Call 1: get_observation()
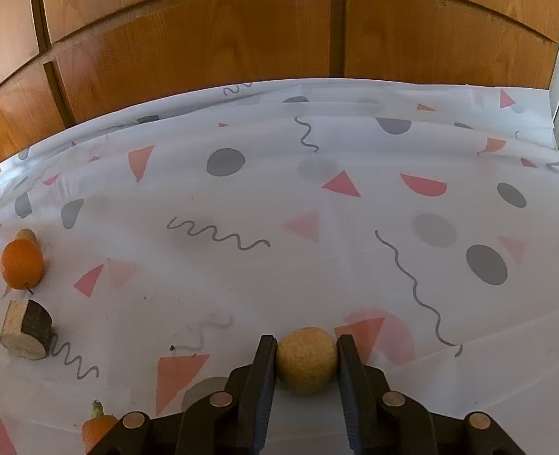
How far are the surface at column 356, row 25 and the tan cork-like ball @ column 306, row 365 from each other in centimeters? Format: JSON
{"answer_cm": 36.1}
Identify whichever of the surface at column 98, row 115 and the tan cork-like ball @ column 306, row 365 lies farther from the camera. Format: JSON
{"answer": "surface at column 98, row 115"}
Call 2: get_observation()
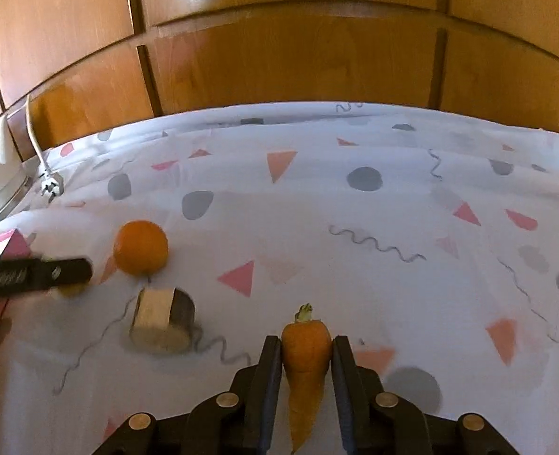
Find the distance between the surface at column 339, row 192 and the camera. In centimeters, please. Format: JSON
{"answer_cm": 22.8}
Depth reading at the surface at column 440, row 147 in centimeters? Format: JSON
{"answer_cm": 27.9}
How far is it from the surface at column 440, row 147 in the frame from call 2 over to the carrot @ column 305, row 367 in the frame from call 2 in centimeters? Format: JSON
{"answer_cm": 28.6}
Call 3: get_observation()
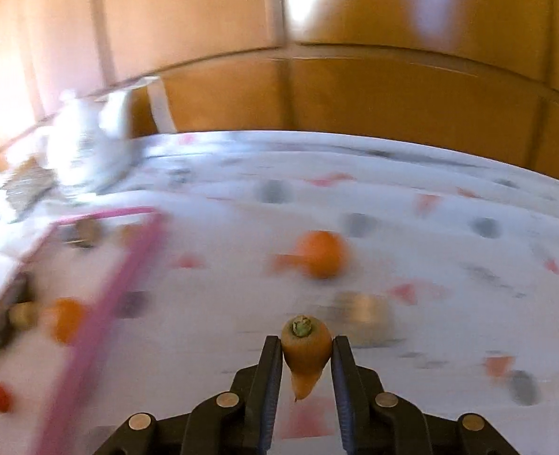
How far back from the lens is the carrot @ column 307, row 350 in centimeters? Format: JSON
{"answer_cm": 10.5}
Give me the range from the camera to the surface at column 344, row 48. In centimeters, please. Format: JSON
{"answer_cm": 34.4}
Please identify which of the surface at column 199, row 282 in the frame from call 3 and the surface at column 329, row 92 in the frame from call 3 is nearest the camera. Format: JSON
{"answer": "surface at column 199, row 282 in the frame from call 3"}
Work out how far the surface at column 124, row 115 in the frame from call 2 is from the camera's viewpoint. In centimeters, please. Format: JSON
{"answer_cm": 38.2}
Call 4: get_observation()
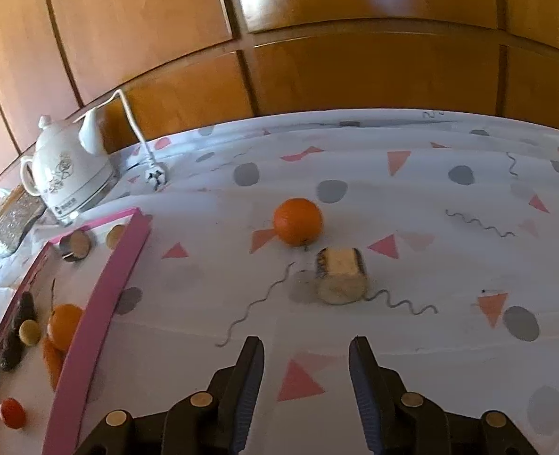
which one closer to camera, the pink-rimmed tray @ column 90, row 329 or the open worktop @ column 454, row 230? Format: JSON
{"answer": "pink-rimmed tray"}
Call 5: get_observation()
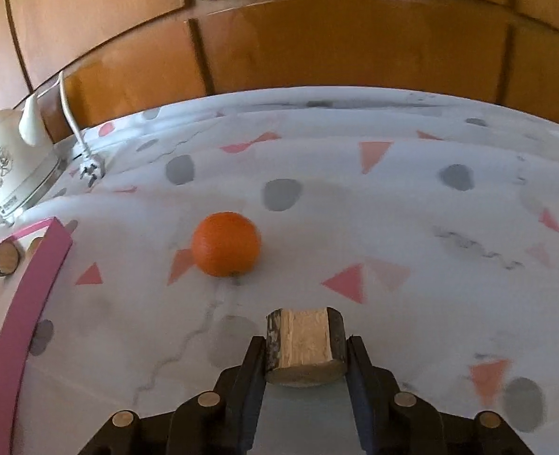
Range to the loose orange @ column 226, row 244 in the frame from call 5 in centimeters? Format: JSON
{"answer_cm": 15.0}
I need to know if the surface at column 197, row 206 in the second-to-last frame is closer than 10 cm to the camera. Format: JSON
{"answer": false}
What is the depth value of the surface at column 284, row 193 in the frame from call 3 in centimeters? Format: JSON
{"answer_cm": 31.0}
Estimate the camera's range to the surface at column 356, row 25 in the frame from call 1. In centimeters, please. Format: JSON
{"answer_cm": 28.1}
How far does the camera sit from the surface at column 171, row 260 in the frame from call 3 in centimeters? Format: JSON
{"answer_cm": 25.8}
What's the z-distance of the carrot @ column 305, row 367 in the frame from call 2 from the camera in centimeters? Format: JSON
{"answer_cm": 10.2}
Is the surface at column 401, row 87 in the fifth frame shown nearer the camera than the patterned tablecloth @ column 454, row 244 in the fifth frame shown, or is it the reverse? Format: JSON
{"answer": "patterned tablecloth @ column 454, row 244 in the fifth frame shown"}
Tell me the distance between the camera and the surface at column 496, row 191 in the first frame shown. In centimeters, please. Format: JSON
{"answer_cm": 19.0}
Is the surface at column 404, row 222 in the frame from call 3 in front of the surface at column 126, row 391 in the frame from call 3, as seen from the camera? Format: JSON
{"answer": false}
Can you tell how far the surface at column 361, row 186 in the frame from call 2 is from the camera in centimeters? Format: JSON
{"answer_cm": 23.0}
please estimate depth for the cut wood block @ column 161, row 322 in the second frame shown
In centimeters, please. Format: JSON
{"answer_cm": 12.5}
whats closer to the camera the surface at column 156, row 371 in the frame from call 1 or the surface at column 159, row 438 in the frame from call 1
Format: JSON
{"answer": "surface at column 159, row 438 in the frame from call 1"}
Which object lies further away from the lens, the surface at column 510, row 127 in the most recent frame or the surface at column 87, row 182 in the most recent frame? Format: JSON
{"answer": "surface at column 87, row 182 in the most recent frame"}
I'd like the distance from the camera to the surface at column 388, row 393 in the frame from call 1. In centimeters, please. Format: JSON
{"answer_cm": 7.0}
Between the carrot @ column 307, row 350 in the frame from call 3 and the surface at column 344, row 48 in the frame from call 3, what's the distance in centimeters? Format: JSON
{"answer_cm": 39.2}
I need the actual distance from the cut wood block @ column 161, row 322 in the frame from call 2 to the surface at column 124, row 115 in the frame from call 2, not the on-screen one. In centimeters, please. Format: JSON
{"answer_cm": 38.8}
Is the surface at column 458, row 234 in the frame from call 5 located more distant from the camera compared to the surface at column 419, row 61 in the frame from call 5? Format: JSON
{"answer": false}
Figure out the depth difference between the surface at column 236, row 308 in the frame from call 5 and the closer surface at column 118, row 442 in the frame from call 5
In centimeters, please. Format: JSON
{"answer_cm": 10.3}
